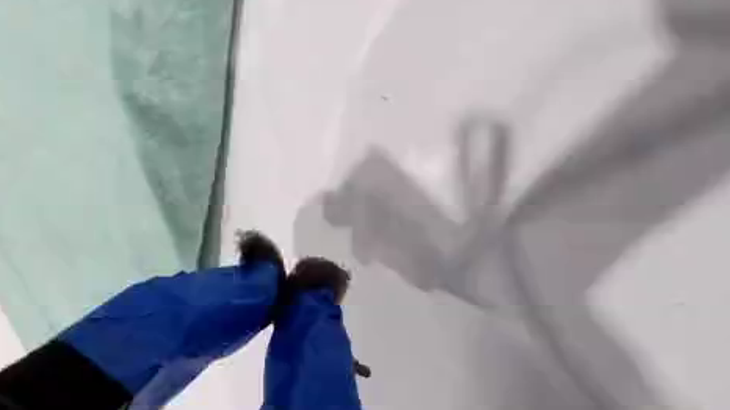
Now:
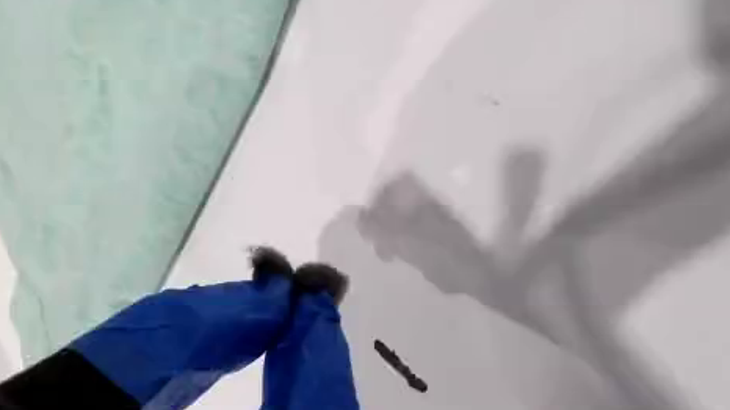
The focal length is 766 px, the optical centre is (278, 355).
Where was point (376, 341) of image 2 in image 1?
hidden
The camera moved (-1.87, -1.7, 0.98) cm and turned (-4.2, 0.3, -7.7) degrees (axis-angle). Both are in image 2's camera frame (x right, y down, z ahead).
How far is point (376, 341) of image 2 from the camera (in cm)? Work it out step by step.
In image 1: hidden, so can't triangulate
Estimated depth ≈ 19.6 cm
